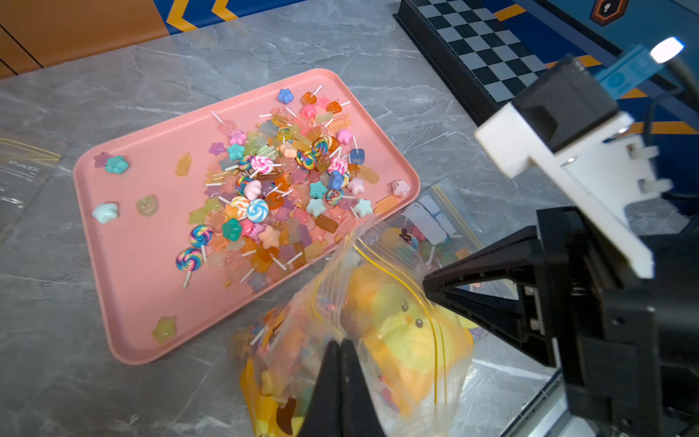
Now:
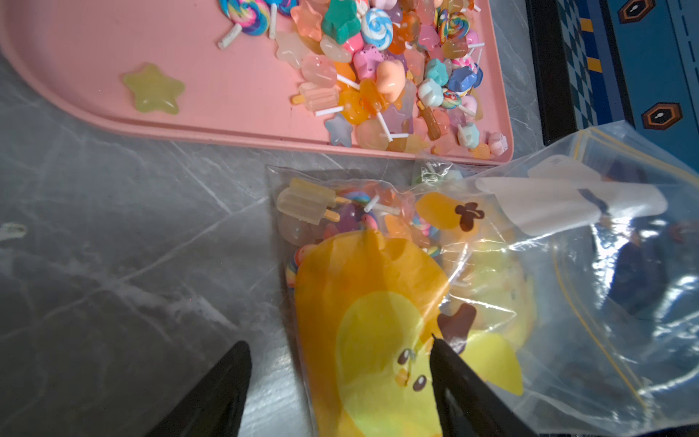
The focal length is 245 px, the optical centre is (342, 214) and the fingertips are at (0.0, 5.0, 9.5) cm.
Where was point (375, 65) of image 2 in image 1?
[258, 235]
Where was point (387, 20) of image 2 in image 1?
[260, 202]
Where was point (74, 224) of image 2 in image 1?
[151, 405]
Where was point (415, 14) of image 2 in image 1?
[285, 172]
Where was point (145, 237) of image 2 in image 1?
[178, 397]
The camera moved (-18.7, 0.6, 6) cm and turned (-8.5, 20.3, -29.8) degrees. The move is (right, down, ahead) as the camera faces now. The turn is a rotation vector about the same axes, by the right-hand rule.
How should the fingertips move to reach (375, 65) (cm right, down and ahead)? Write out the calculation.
Same point in image 1: (258, 235)
Lens distortion: small
Corrected for the turn = (258, 235) rotated by (8.5, -20.3, 29.8) degrees = (156, 120)
Parallax in x = 156 − 375 = -219 px
Pixels from centre = 156 − 342 = -186 px
Depth = (focal length × move right − pixels from centre × move ahead) ÷ parallax = (245 × (-18.7) − (-186) × 6) ÷ (-219) = (-4581.5 − (-1116)) ÷ (-219) = -3465.5 ÷ (-219) = 15.8 cm
Right of the camera ≈ 2.1 cm
Down from the camera ≈ -9.0 cm
From the fingertips = (right, down, depth) − fingertips = (2.1, -9.0, 15.8) − (0.0, 5.0, 9.5) = (2.1, -14.0, 6.3) cm
Between the fingers? no
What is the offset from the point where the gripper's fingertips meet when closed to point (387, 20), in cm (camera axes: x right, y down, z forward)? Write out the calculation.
Same point in image 1: (260, 202)
Lens distortion: small
Corrected for the turn = (260, 202) rotated by (8.5, -20.3, 29.8) degrees = (178, 85)
Parallax in x = 178 − 387 = -209 px
Pixels from centre = 178 − 342 = -164 px
Depth = (focal length × move right − pixels from centre × move ahead) ÷ parallax = (245 × (-18.7) − (-164) × 6) ÷ (-209) = (-4581.5 − (-984)) ÷ (-209) = -3597.5 ÷ (-209) = 17.2 cm
Right of the camera ≈ 3.2 cm
Down from the camera ≈ -12.8 cm
From the fingertips = (right, down, depth) − fingertips = (3.2, -12.8, 17.2) − (0.0, 5.0, 9.5) = (3.2, -17.8, 7.7) cm
Between the fingers? no
